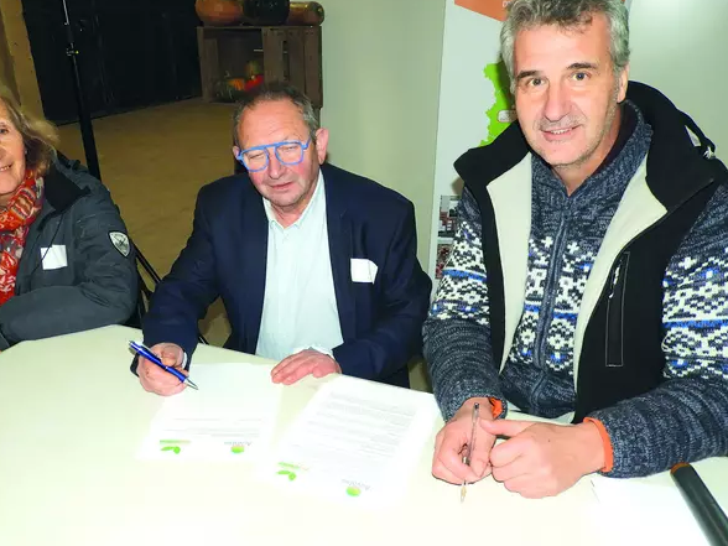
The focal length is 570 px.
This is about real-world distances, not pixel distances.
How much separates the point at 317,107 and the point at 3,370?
2059 mm

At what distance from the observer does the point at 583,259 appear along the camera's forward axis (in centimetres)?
134

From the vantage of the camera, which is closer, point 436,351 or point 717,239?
point 717,239

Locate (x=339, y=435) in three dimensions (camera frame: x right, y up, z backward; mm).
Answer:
(-49, -322, -1125)

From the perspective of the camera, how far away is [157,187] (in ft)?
19.0

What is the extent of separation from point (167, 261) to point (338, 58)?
6.64ft

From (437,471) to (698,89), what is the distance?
7.88ft

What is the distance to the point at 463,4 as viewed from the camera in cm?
245

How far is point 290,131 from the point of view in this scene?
1.65 meters

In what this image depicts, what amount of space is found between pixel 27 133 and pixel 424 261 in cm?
211

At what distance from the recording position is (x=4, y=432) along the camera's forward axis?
1142 mm

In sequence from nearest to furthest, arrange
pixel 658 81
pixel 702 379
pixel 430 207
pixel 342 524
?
pixel 342 524, pixel 702 379, pixel 658 81, pixel 430 207

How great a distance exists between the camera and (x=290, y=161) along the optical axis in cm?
166

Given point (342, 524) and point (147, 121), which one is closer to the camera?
point (342, 524)

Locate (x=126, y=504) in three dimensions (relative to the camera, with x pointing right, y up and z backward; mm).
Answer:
(-413, -403, -961)

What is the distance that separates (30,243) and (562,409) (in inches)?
64.7

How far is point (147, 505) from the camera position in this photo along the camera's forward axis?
958 mm

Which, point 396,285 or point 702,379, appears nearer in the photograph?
point 702,379

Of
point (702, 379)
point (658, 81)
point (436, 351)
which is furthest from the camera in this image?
point (658, 81)

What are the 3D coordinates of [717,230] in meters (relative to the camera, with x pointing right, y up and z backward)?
(0.68, 0.08, -1.16)

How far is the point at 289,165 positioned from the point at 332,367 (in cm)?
63

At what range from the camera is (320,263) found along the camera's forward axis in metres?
1.80

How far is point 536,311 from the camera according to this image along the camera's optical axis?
1.43 meters
